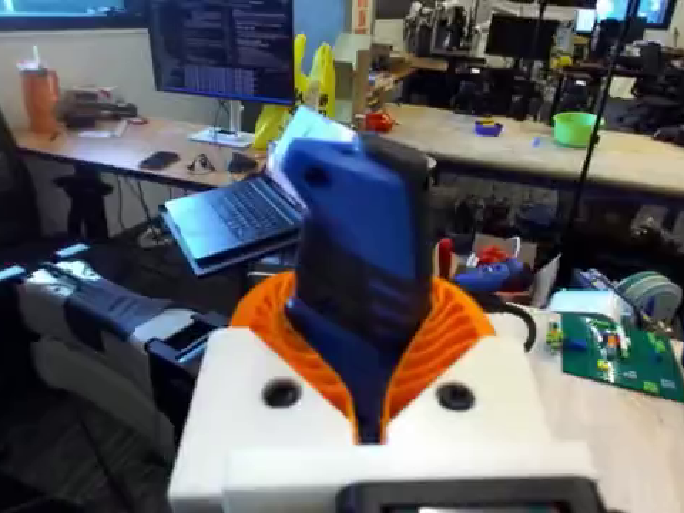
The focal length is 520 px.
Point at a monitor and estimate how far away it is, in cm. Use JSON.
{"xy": [509, 42], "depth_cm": 451.5}
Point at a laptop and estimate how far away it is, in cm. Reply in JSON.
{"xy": [234, 223], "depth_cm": 110.4}
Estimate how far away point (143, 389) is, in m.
0.434
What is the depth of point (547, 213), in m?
2.802
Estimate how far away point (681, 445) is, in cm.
60.0
